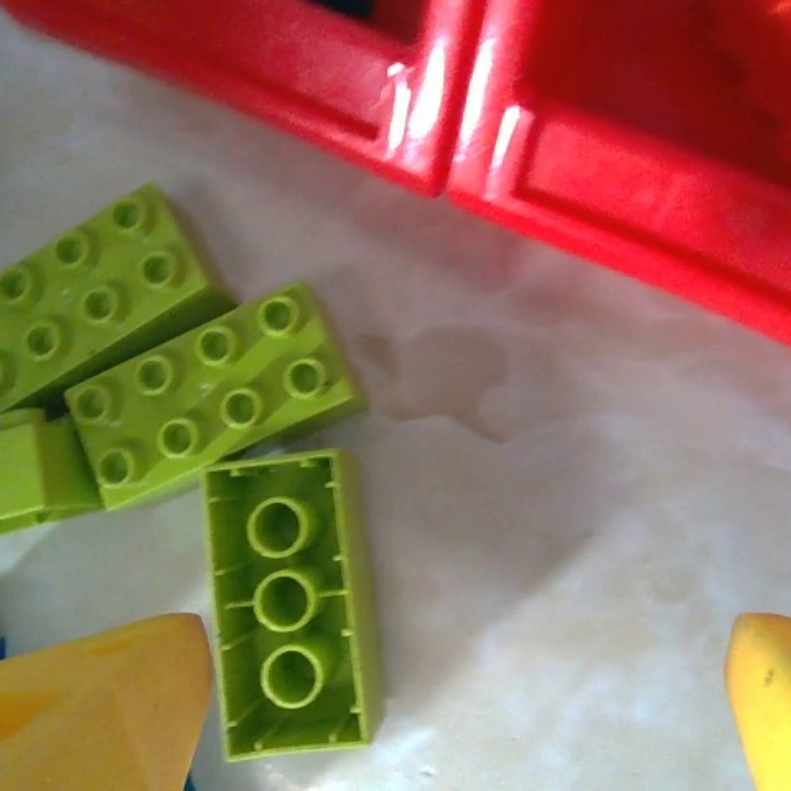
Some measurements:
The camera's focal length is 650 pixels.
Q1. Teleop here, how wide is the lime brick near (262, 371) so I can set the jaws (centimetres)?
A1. About 3.0 centimetres, judging by the image.

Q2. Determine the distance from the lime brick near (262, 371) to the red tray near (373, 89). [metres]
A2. Around 0.066 metres.

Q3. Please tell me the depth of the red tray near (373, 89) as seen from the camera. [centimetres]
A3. It's roughly 13.6 centimetres from the lens.

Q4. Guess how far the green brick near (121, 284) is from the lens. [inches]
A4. The depth is 6.1 inches.

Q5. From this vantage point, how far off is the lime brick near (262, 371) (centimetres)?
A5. It's 15.0 centimetres away.

